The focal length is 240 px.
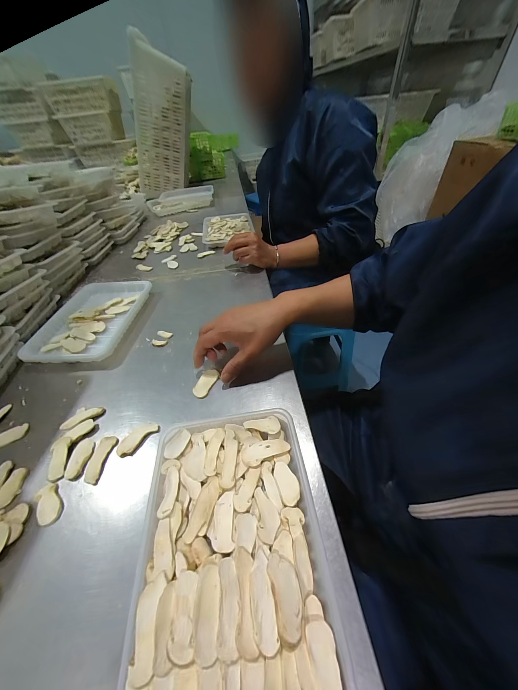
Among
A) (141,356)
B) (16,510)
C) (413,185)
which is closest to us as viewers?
(16,510)

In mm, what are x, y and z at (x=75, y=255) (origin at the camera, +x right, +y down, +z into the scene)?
(-481, -236, 632)

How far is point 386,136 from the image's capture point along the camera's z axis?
1587 millimetres

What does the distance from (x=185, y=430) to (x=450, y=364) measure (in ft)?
0.90

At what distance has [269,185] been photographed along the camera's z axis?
0.78m

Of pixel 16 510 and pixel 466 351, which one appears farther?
pixel 16 510

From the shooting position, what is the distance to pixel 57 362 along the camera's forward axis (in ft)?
1.38

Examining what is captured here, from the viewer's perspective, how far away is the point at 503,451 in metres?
0.14

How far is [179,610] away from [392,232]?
174.0 centimetres

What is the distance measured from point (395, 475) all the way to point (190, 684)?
0.22m

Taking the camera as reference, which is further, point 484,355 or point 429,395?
point 429,395

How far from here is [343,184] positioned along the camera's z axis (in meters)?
0.56

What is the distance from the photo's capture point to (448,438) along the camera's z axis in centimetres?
17.5

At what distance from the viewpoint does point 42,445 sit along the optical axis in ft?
1.04

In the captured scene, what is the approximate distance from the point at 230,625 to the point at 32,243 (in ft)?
2.35

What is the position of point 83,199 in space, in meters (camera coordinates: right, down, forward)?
(-0.504, -0.418, 0.695)

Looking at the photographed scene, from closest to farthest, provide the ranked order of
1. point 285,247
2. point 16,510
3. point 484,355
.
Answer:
point 484,355 → point 16,510 → point 285,247

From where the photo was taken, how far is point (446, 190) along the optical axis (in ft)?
3.65

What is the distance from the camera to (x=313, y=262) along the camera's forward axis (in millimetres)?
621

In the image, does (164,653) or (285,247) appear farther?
(285,247)

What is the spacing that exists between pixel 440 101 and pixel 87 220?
7.996 ft

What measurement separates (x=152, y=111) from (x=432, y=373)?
1.42m

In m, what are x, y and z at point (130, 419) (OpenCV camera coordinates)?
(-0.178, 0.104, 0.334)
